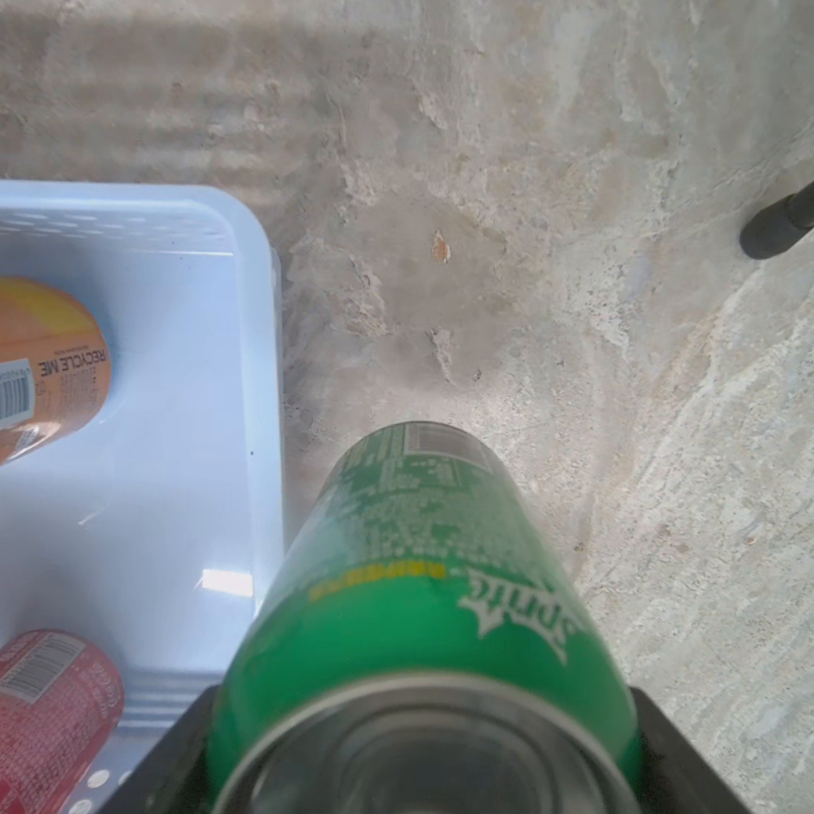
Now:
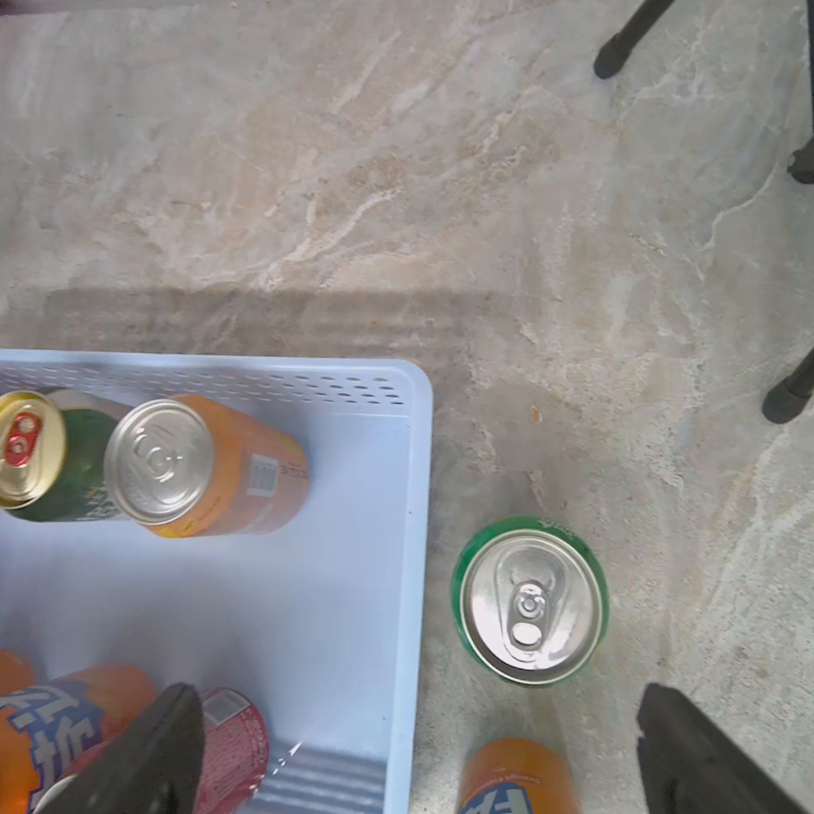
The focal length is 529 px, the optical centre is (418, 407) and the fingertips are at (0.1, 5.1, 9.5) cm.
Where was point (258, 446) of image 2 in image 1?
out of view
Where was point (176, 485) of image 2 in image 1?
out of view
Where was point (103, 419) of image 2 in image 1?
out of view
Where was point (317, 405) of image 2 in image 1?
[98, 240]
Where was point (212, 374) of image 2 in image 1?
out of view
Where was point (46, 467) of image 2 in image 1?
out of view
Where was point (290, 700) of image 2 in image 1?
[142, 630]
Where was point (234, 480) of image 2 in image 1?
out of view
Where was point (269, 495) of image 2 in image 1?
[21, 419]
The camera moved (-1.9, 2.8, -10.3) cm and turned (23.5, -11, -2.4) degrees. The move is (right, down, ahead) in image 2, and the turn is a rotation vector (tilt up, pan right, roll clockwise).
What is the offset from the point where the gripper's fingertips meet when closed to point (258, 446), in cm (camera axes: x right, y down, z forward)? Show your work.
Match in image 1: out of view, so can't triangulate
Depth: about 27.7 cm
Right of the camera = (x - centre x) * depth / focal length = (258 - 418) * 27.7 / 529 = -8.4 cm
Down from the camera = (y - centre y) * depth / focal length = (446 - 407) * 27.7 / 529 = 2.0 cm
From the fingertips = (right, down, depth) - fingertips = (-8.4, 2.0, 27.7) - (0.1, 5.1, 9.5) = (-8.5, -3.1, 18.2) cm
Would closing now pinch that exact spot? no
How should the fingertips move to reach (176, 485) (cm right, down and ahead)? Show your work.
Match in image 1: out of view, so can't triangulate
Depth: about 24.2 cm
Right of the camera: about -11.0 cm
Down from the camera: about 3.3 cm
From the fingertips = (right, down, depth) - fingertips = (-11.0, 3.3, 24.2) - (0.1, 5.1, 9.5) = (-11.1, -1.8, 14.7) cm
Would closing now pinch that exact spot? no
